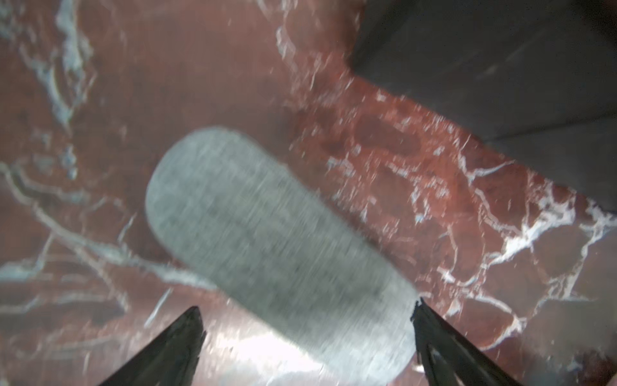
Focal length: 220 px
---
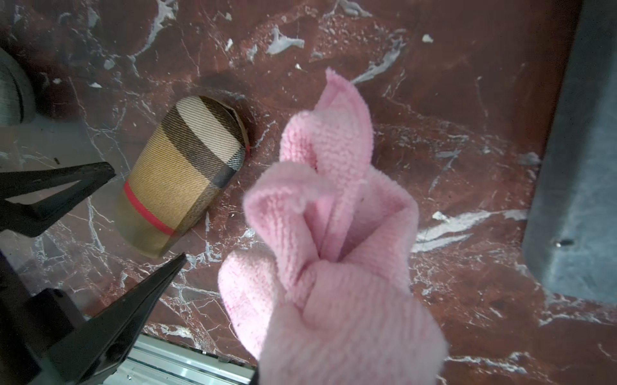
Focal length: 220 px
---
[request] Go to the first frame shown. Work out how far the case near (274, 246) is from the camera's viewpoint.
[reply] The depth is 130 mm.
